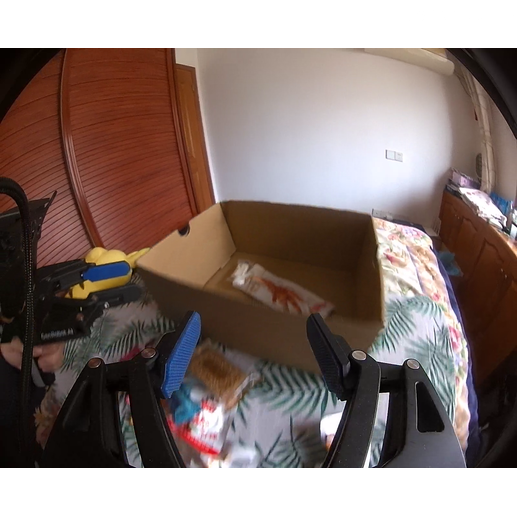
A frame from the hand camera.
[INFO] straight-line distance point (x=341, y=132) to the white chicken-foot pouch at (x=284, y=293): 1737 millimetres
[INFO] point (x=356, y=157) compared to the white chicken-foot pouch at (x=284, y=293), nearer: the white chicken-foot pouch at (x=284, y=293)
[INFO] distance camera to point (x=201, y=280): 367 millimetres
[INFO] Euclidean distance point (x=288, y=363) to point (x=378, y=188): 1881 millimetres
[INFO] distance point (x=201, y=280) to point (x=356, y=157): 1759 millimetres
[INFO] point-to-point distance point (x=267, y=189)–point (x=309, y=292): 1867 millimetres
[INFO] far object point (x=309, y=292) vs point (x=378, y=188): point (x=378, y=188)
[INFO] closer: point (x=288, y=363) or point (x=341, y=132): point (x=288, y=363)
